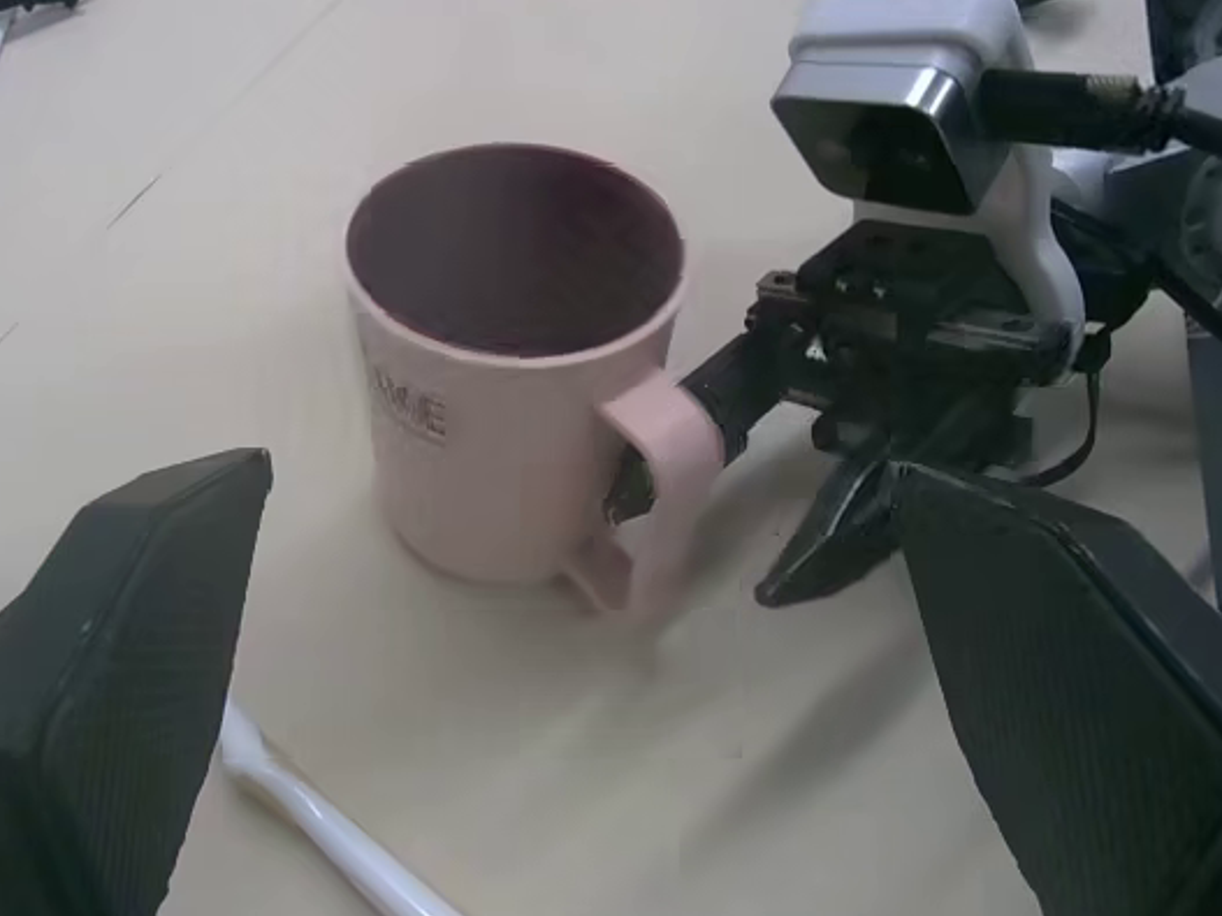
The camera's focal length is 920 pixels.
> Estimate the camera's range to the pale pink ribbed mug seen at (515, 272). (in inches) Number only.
9.6
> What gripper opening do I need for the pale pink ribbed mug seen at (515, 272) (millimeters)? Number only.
73
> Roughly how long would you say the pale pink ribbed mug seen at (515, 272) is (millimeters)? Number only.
120
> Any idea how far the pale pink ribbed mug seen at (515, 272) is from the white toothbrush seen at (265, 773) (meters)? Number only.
0.147
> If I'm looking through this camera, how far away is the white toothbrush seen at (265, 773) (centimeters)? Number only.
23.6
